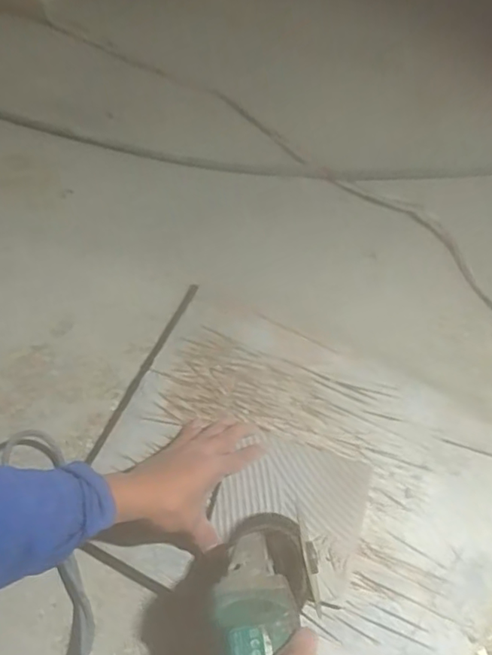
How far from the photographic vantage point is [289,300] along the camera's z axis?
2.289 feet

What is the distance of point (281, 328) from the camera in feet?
2.24

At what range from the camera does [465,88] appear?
0.99 metres

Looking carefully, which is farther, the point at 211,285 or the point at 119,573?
the point at 211,285

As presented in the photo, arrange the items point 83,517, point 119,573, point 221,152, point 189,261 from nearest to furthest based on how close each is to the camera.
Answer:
1. point 83,517
2. point 119,573
3. point 189,261
4. point 221,152

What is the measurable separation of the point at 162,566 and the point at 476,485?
336 mm

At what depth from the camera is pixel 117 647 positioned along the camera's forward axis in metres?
0.52

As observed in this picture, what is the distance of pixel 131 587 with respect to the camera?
55.1 centimetres

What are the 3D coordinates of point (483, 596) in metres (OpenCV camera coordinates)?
(0.235, 0.267, 0.565)

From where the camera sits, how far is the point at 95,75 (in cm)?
88.8

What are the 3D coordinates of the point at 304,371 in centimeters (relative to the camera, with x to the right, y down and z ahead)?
(6.4, 5.2, 66.1)

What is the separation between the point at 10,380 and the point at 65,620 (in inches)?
11.00

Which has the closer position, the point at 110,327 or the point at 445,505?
the point at 445,505

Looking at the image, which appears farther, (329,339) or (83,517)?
(329,339)

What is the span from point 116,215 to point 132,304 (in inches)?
5.26

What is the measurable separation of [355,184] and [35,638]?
0.66 metres

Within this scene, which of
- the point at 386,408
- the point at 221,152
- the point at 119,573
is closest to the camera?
the point at 119,573

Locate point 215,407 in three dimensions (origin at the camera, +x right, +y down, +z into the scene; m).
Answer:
(-0.034, 0.089, 0.634)

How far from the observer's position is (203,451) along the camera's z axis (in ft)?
1.83

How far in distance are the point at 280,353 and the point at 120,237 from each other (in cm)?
26.0

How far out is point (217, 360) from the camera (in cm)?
65.8

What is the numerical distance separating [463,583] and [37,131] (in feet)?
2.49

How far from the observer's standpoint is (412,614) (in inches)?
21.62
